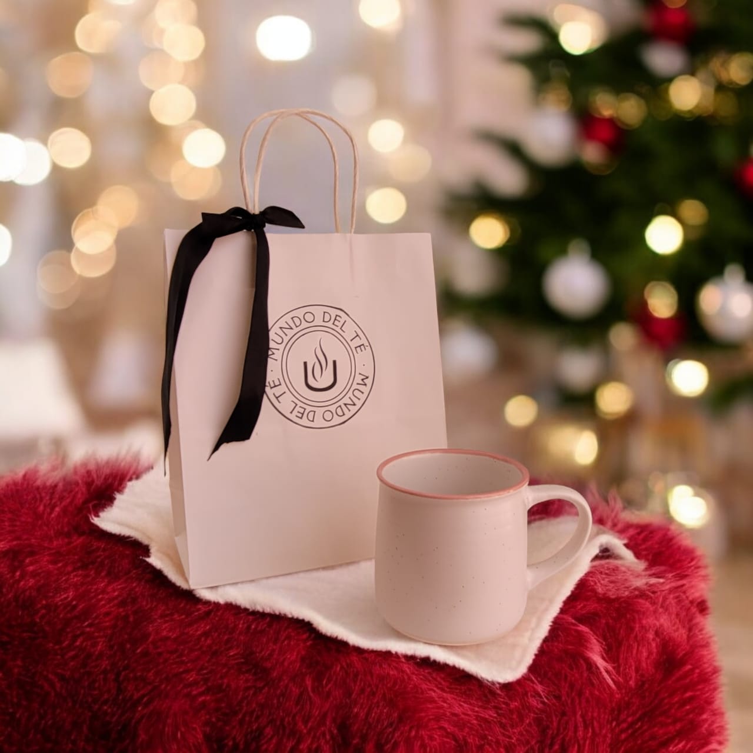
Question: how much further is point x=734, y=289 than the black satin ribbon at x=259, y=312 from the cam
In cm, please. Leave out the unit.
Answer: 61

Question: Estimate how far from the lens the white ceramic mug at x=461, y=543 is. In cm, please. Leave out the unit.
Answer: 59

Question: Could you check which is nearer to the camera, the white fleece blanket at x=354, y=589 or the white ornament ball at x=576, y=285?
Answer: white fleece blanket

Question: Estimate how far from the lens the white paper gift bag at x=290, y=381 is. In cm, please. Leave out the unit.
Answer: 67

